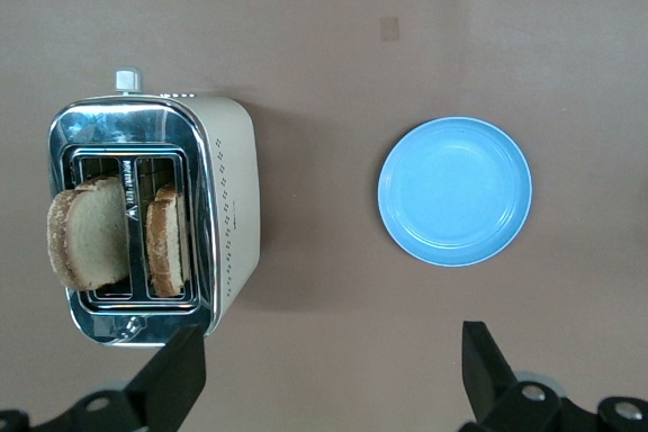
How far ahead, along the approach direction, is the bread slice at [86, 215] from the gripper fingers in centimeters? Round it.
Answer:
22
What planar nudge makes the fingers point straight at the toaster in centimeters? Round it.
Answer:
15 to the left, then 6 up
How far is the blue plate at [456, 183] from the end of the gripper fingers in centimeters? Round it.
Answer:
43
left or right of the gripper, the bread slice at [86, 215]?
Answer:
left
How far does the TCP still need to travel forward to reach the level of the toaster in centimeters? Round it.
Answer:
24
